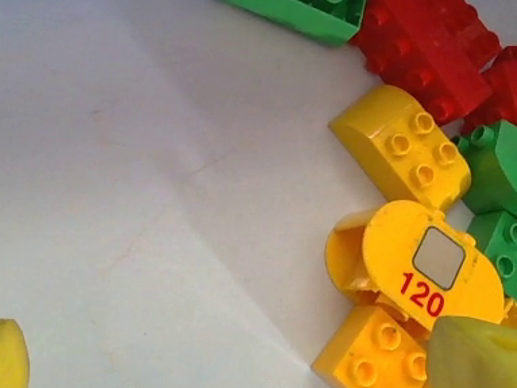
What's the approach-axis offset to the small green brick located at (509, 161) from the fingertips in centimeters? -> 13 centimeters
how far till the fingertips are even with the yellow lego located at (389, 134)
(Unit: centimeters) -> 13 centimeters
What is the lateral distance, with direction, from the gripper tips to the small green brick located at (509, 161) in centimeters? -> right 12 centimeters
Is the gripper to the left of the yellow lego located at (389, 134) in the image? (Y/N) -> Y
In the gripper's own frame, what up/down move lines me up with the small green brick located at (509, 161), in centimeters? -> down 3 centimeters
